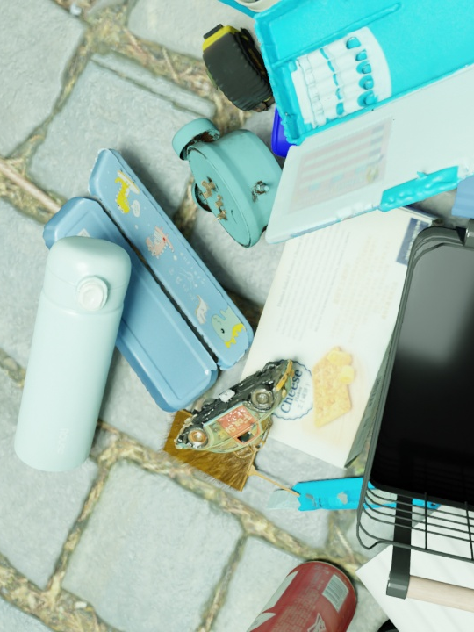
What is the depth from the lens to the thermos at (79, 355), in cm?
67.1
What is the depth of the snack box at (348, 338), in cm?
63.9
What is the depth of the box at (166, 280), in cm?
68.1
